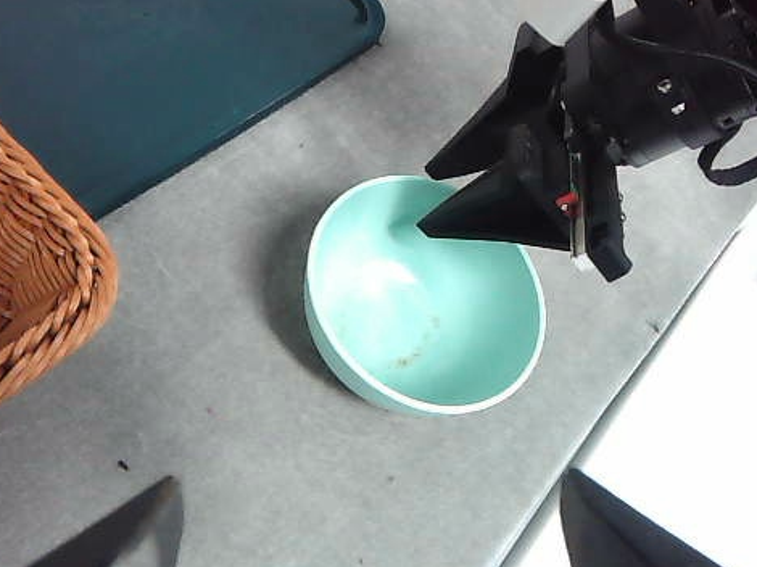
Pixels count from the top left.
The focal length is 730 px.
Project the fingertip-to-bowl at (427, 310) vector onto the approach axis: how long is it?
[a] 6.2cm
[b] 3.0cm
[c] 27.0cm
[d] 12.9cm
c
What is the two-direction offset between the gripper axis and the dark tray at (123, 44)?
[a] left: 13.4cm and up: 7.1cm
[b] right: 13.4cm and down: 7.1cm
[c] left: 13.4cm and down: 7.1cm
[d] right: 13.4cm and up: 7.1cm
a
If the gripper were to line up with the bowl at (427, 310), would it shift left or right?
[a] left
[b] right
b
